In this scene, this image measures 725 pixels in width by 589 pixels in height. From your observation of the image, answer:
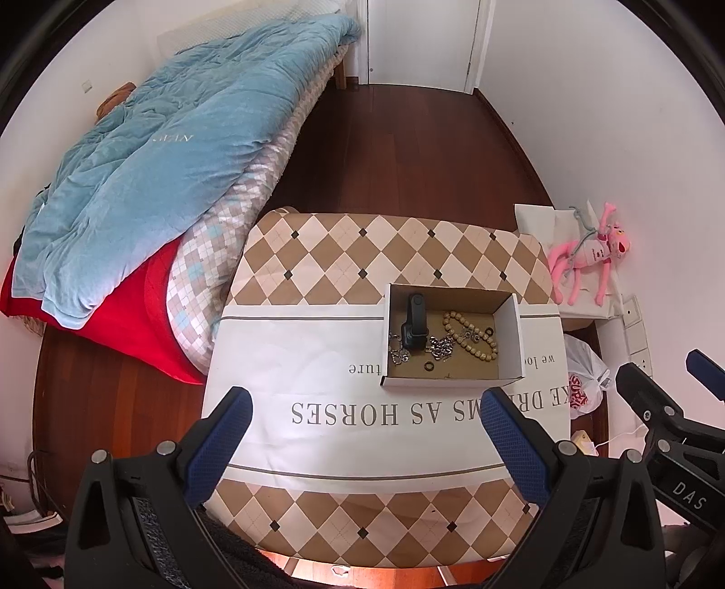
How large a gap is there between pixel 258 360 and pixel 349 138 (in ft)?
4.56

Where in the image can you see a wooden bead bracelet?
(471, 335)

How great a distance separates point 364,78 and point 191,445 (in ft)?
8.12

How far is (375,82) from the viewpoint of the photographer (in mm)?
1706

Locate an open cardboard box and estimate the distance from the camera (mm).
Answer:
[512, 335], 338 mm

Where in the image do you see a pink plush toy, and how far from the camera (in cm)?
(589, 254), 67.3 cm

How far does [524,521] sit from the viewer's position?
10.67 inches

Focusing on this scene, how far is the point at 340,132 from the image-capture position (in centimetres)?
136.6

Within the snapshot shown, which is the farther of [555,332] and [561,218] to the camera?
[561,218]

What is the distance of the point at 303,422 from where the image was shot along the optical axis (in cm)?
34.8

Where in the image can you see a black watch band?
[416, 323]

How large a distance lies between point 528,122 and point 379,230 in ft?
4.56

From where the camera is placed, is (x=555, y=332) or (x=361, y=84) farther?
(x=361, y=84)

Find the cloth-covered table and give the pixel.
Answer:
[317, 363]

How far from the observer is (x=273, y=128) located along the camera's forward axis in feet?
1.74

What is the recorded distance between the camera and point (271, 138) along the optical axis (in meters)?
0.55

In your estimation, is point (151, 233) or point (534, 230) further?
point (534, 230)

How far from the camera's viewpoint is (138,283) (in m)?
0.37

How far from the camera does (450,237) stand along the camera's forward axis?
471 mm

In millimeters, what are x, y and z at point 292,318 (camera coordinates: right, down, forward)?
(-109, 17, 411)

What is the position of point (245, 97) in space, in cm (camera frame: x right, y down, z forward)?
(-27.8, -49.1, 46.5)

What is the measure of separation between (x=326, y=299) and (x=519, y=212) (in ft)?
2.63

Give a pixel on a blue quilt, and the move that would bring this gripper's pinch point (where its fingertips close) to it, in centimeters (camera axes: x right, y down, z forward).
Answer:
[150,172], offset (-38.1, -27.5, 21.0)
